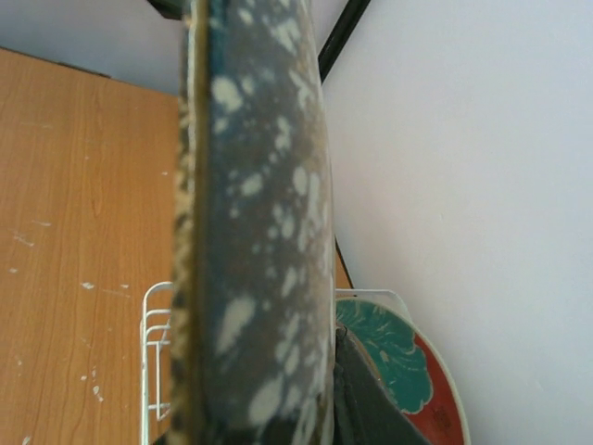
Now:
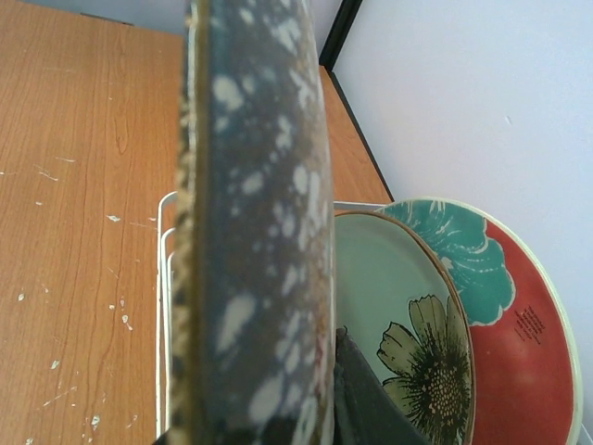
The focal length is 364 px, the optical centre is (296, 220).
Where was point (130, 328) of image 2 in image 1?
[100, 399]
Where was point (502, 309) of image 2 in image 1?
[423, 403]
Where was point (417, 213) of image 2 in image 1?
[363, 312]
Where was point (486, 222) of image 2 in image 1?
[415, 333]
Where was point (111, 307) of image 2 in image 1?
[83, 378]
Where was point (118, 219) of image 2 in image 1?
[91, 286]
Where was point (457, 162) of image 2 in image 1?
[399, 242]
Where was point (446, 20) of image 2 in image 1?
[396, 117]
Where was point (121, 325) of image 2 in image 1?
[92, 397]
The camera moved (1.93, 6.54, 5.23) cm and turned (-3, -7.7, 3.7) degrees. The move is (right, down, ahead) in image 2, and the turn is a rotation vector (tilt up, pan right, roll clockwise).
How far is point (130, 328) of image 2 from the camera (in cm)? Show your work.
In image 1: (100, 399)
Lens distortion: small
With the camera's turn undone = (100, 399) rotated by (3, 7.7, -3.7) degrees = (173, 376)
Shift in y = 376 - 328 = 48 px
Pixels from centre = 376 - 220 = 156 px
Depth = (focal length * move down - pixels from centre * move ahead) / shift = (364 * 6.54 - 156 * 5.23) / 48 = (2380.56 - 815.88) / 48 = 1564.68 / 48 = 32.6 cm
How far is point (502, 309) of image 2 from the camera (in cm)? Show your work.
In image 1: (423, 403)
Lens distortion: small
With the camera's turn undone = (423, 403) rotated by (3, 7.7, -3.7) degrees = (489, 379)
Shift in y = 379 - 309 = 70 px
Pixels from centre = 379 - 220 = 159 px
Depth = (focal length * move down - pixels from centre * move ahead) / shift = (364 * 6.54 - 159 * 5.23) / 70 = (2380.56 - 831.57) / 70 = 1548.99 / 70 = 22.1 cm
